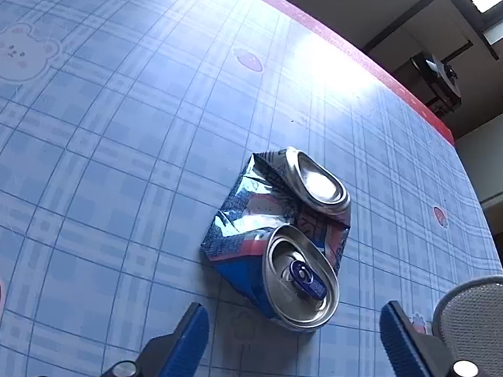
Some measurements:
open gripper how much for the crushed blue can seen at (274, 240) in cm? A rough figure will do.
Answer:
8 centimetres.
